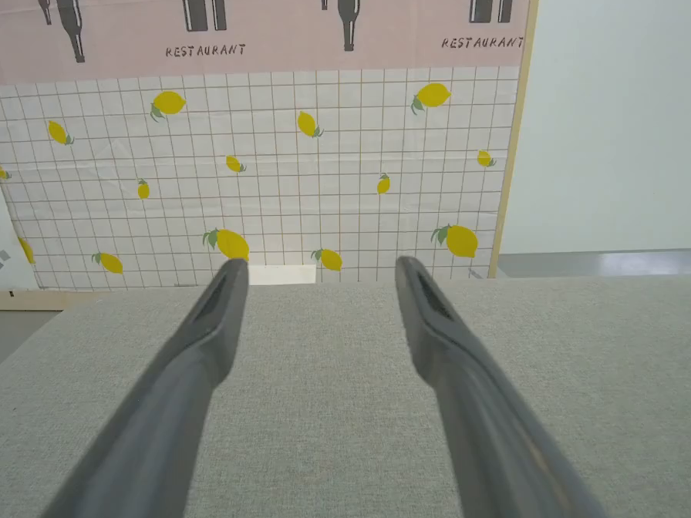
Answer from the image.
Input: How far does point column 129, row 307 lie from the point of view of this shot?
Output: About 43.3 centimetres
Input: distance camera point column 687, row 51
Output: About 97.2 centimetres
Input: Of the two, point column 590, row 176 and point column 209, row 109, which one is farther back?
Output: Point column 590, row 176
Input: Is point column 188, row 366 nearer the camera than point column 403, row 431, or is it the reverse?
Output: Point column 188, row 366
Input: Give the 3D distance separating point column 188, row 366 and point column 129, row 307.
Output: About 42.9 centimetres
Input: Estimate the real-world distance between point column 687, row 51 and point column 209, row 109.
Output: About 120.1 centimetres
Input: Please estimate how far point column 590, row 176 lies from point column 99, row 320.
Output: About 123.8 centimetres
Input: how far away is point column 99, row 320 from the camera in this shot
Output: About 40.8 centimetres
